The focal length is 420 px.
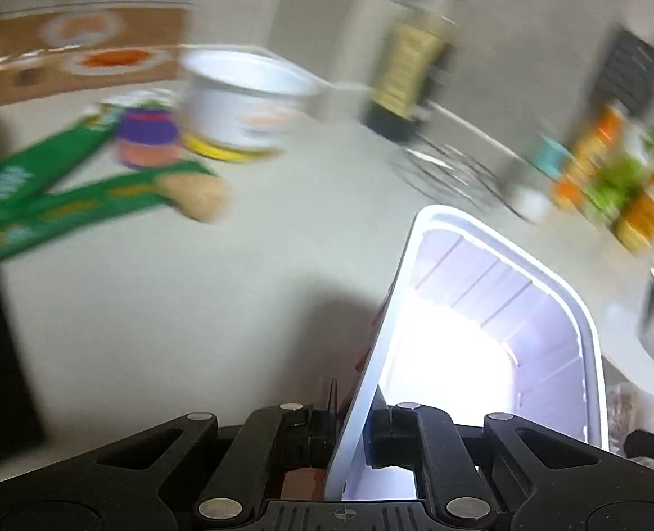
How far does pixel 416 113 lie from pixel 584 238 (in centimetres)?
34.6

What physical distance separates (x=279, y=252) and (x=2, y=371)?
0.233m

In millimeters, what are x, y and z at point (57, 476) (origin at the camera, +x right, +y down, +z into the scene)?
(-51, 39, 59)

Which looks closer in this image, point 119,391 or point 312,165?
point 119,391

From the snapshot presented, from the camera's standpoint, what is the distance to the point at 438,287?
0.242 meters

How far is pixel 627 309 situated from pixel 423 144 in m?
0.409

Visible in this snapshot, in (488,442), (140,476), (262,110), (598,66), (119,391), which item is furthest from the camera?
(598,66)

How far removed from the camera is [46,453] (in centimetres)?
16.9

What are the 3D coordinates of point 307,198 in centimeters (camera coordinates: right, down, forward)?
(-2.0, -6.9, 42.9)

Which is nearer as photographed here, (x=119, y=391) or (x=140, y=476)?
(x=140, y=476)

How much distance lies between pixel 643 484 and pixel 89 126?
480 mm

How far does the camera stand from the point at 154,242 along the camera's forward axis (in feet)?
1.029

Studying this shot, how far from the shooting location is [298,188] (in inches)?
17.30

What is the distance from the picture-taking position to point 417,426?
9.7 cm

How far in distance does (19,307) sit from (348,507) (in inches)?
10.59

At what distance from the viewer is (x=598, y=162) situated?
62.7 cm

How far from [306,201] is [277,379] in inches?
8.46

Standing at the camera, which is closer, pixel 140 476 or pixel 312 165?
pixel 140 476

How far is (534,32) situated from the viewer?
522mm

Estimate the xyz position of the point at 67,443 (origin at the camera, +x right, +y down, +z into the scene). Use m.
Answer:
(-0.140, 0.093, 0.179)

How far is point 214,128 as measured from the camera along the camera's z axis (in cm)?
40.8

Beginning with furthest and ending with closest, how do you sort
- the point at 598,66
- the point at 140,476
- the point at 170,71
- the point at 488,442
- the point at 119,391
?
the point at 170,71 → the point at 598,66 → the point at 119,391 → the point at 488,442 → the point at 140,476

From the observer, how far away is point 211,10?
56.5 centimetres
